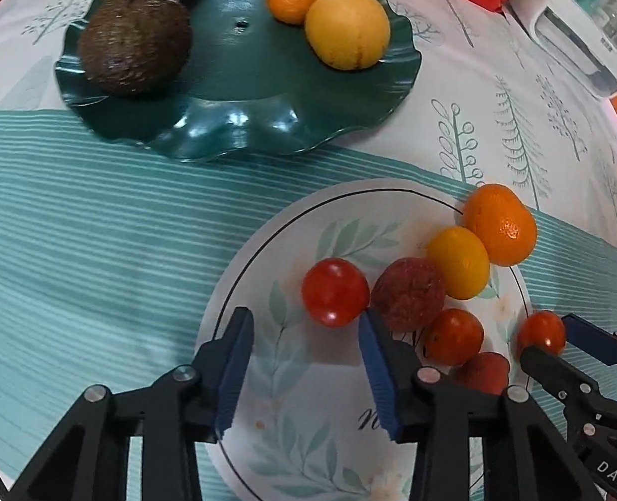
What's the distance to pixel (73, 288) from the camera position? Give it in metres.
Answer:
Approx. 0.113 m.
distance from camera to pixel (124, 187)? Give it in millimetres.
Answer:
Approx. 130 mm.
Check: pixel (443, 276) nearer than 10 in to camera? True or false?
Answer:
True.
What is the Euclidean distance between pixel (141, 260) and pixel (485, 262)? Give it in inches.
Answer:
Approx. 6.3 in.
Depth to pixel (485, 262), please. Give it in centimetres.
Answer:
Approx. 13.2 cm.
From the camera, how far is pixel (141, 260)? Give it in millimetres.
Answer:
Approx. 124 mm.
